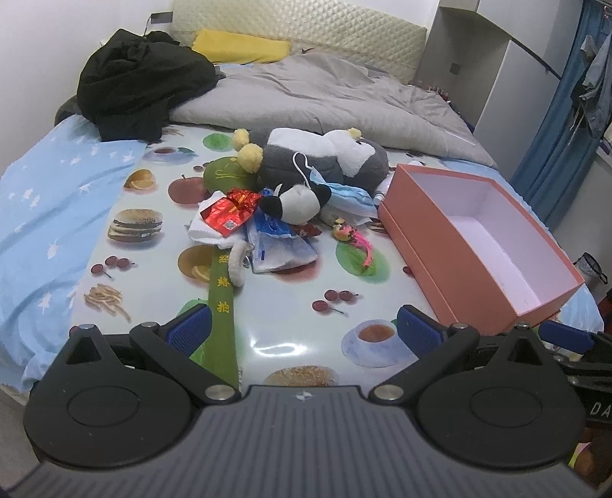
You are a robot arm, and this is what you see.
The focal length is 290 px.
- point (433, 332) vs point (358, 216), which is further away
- point (358, 216)
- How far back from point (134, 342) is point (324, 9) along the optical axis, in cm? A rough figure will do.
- 142cm
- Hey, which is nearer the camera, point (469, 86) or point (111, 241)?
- point (111, 241)
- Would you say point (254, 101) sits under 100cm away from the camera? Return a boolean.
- true
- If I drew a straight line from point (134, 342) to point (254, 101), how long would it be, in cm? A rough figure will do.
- 81cm
